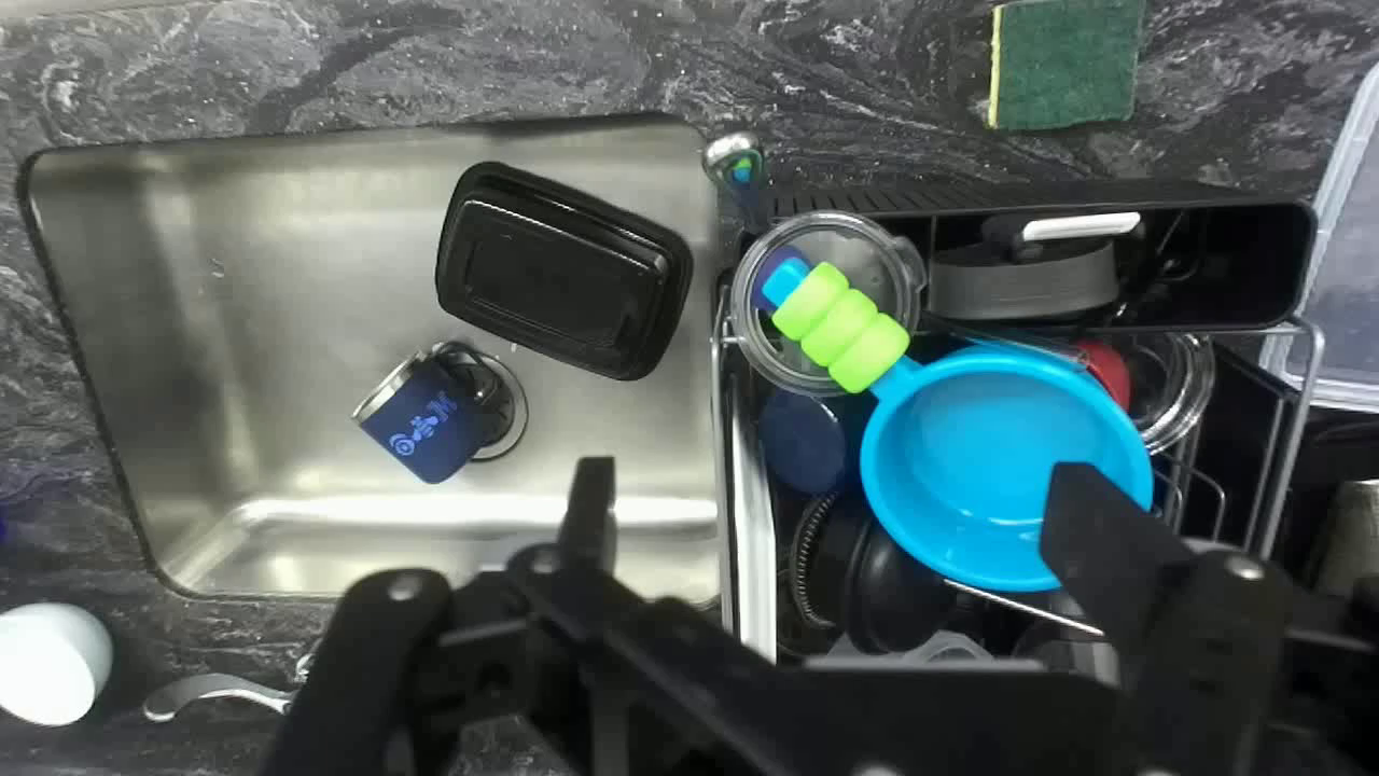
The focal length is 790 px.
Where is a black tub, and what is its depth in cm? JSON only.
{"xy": [556, 278], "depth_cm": 67.2}
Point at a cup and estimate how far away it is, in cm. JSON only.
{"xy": [422, 427], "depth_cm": 70.9}
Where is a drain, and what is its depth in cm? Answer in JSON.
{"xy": [516, 427], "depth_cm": 78.8}
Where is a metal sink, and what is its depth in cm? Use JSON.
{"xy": [269, 291], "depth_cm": 74.8}
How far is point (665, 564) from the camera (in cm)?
76.9
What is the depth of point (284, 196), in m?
0.71
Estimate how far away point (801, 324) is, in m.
0.36
